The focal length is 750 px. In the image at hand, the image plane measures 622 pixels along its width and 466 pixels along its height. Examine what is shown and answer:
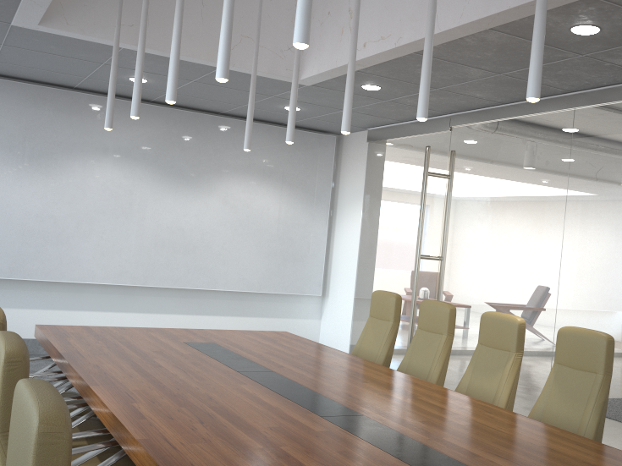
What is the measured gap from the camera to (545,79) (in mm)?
6891

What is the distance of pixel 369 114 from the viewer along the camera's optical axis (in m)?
9.70

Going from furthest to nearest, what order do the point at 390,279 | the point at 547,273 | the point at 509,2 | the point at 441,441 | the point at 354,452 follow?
the point at 390,279 > the point at 547,273 > the point at 509,2 > the point at 441,441 > the point at 354,452

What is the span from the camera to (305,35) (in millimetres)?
3205

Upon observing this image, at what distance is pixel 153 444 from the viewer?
3.16m

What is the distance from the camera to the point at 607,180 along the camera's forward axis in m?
6.87

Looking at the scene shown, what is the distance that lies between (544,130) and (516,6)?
9.62 ft

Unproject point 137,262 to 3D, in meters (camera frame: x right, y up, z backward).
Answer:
(-2.35, -0.40, -10.28)

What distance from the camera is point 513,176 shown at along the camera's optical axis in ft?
26.4

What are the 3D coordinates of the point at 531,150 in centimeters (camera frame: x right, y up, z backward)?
(232, 87, -781)

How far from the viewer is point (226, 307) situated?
36.4 ft

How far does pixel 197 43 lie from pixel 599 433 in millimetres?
5170

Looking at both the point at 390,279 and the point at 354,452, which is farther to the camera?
the point at 390,279

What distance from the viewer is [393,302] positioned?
6.71 metres

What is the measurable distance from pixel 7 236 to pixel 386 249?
4.86m

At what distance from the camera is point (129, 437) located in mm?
3306

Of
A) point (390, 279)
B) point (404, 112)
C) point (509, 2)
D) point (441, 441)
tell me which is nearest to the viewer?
point (441, 441)

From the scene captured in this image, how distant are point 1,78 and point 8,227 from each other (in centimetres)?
190

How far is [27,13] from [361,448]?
493 centimetres

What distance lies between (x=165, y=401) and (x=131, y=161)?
264 inches

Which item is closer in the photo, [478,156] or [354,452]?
[354,452]

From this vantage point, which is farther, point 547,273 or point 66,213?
point 66,213

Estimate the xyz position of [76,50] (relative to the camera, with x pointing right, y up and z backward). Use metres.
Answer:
(-2.36, 1.85, -7.71)
